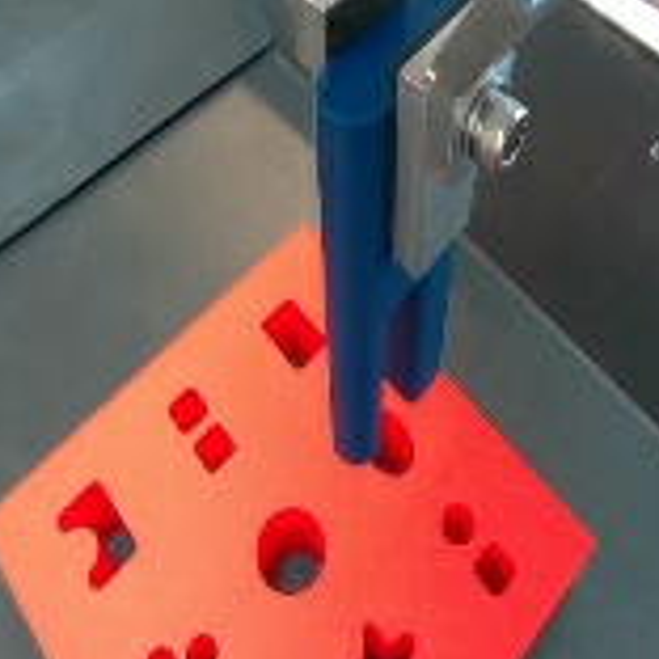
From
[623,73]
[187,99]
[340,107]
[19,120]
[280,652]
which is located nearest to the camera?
[340,107]

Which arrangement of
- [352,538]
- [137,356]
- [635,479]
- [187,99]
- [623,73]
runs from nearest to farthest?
[352,538] < [623,73] < [635,479] < [137,356] < [187,99]

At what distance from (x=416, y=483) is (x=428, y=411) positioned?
0.03 meters

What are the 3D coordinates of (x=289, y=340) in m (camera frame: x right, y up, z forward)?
(-0.025, -0.005, 0.424)

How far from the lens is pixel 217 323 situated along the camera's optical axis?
0.40m

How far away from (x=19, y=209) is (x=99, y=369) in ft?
0.41

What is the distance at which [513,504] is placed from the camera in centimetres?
34.8

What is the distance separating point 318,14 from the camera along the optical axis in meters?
0.12

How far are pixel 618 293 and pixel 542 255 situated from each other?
0.06 meters

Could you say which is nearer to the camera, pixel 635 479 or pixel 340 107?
pixel 340 107

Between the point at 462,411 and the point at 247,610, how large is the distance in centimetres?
14.3

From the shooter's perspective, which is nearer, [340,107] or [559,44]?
[340,107]

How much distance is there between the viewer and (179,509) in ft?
1.15

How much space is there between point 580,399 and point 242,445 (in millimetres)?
224

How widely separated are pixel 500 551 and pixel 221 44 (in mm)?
393

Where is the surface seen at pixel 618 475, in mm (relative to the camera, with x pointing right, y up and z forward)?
(182, -69, 406)

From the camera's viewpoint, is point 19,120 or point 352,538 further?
point 19,120

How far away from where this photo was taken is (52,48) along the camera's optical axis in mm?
491

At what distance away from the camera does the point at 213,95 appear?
1.842 feet

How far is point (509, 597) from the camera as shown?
0.33 m

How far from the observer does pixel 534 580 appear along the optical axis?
330 millimetres

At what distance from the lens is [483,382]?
1.432 ft

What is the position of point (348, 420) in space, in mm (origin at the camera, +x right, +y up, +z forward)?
(5, -19, 185)
